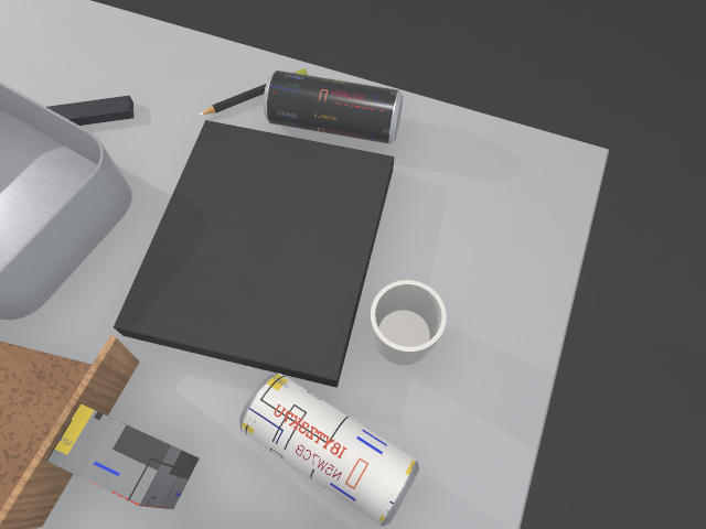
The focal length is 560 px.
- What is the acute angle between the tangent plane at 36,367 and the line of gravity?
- 81 degrees
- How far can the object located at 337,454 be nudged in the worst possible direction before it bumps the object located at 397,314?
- 6 centimeters
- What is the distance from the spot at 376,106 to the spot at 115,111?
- 28 centimeters
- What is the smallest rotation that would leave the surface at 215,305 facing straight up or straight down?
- 0 degrees
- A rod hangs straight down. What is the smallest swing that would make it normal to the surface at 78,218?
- 90 degrees
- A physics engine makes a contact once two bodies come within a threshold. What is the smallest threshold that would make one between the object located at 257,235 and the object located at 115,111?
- 9 centimeters
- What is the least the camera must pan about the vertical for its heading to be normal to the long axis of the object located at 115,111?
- 10 degrees
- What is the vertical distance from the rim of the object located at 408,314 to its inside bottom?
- 5 centimeters
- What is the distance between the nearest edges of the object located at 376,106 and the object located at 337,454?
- 25 centimeters
